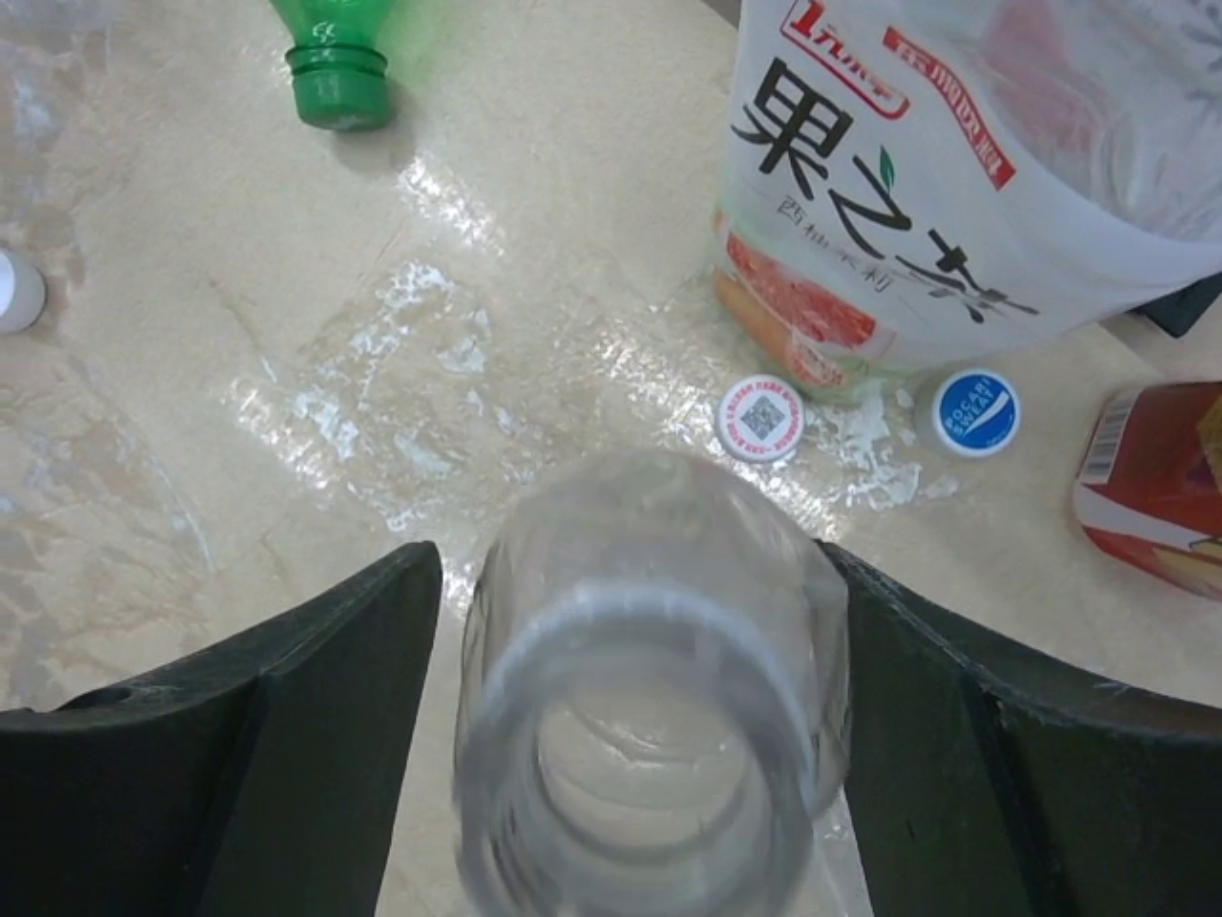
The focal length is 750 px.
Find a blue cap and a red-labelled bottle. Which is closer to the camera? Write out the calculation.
Blue cap: at (976, 411), depth ≈ 24.3 cm
Red-labelled bottle: at (1156, 490), depth ≈ 21.0 cm
Depths: 21.0 < 24.3
Closer: red-labelled bottle
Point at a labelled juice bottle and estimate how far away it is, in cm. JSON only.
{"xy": [898, 172], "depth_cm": 11.9}
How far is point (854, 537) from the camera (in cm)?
25.9
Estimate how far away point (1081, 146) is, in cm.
9.3
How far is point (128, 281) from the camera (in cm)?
27.2
